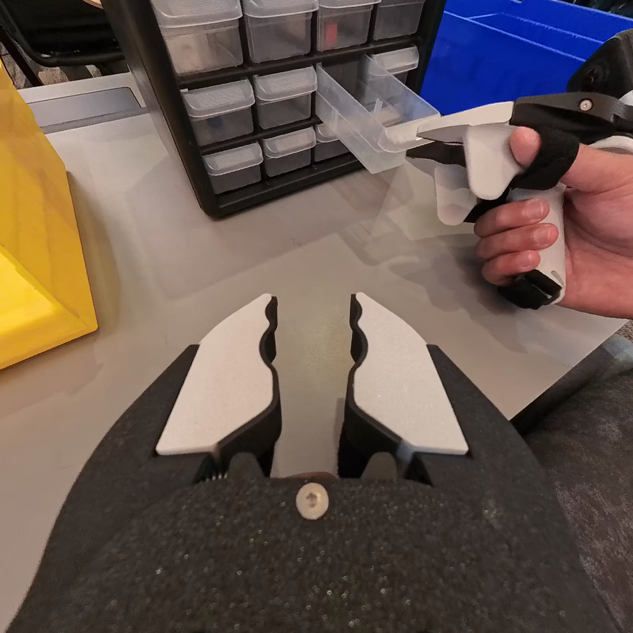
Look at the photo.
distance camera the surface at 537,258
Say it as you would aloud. eighteen centimetres
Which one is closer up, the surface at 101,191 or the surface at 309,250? the surface at 309,250
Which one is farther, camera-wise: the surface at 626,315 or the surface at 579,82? the surface at 579,82
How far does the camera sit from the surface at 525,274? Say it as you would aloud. nineteen centimetres
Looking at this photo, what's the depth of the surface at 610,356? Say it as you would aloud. twenty-eight centimetres
